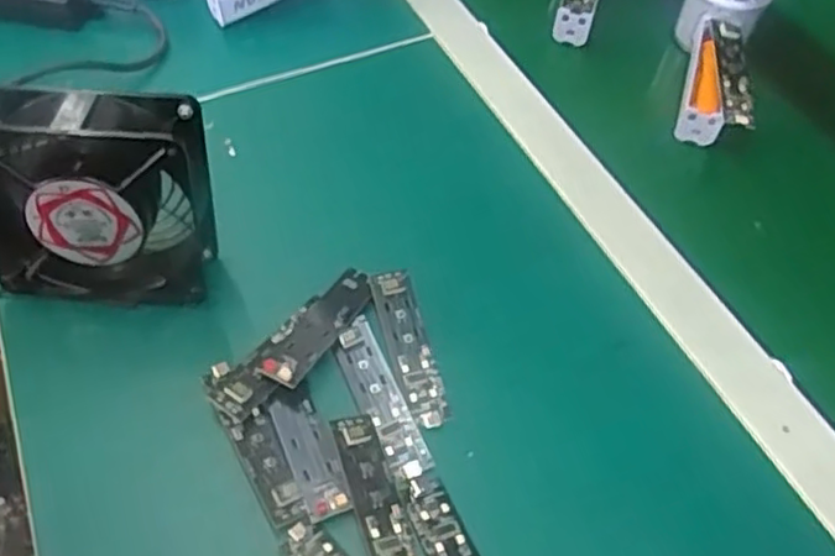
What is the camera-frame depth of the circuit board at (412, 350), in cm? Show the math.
Edge pixels: (384, 272), (435, 429)
Real size across the view ≈ 9.0 cm
Apparent size = sqrt((435 - 384)^2 + (429 - 272)^2) = 165 px
Focal length ≈ 790 px
Depth = focal length * real size / apparent size = 790 * 9.0 / 165 = 43.1 cm
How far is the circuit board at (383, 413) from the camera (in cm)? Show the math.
Edge pixels: (342, 332), (419, 491)
Real size across the view ≈ 9.2 cm
Apparent size = sqrt((419 - 342)^2 + (491 - 332)^2) = 177 px
Depth = focal length * real size / apparent size = 790 * 9.2 / 177 = 41.1 cm
